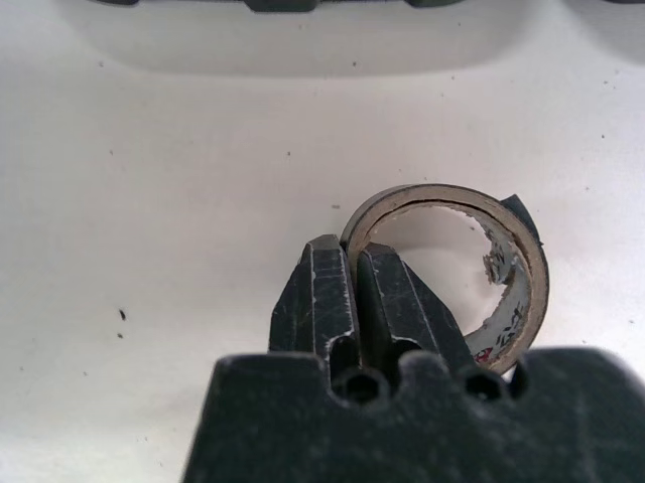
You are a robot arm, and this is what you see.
- Give me the range from the camera to the small black tape roll at x=504, y=271.
(A) 0.061 m (B) 0.209 m (C) 0.113 m (D) 0.033 m
- (C)
- Am I right that the spot at x=396, y=300 is closer to the camera than the spot at x=127, y=133, or not?
(A) Yes (B) No
- (A)
- Please report the distance between the lens and the spot at x=600, y=336.
(A) 0.183 m (B) 0.121 m (C) 0.079 m (D) 0.278 m
- (B)
- What's the 3D distance the spot at x=600, y=336 to the small black tape roll at x=504, y=271?
(A) 0.083 m (B) 0.040 m
- (B)
